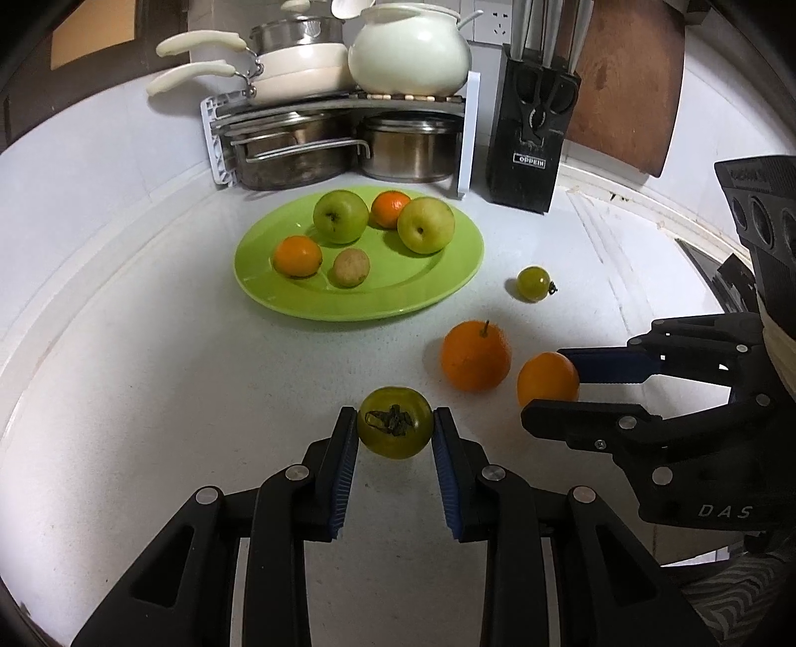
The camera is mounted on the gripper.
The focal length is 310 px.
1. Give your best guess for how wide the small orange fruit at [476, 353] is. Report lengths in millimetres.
approx. 39 millimetres
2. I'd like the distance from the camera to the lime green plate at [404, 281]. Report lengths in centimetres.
approx. 23.3 centimetres
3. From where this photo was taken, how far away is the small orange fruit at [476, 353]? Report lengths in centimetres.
approx. 15.6 centimetres
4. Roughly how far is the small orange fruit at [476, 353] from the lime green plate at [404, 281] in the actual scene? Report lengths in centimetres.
approx. 9.8 centimetres
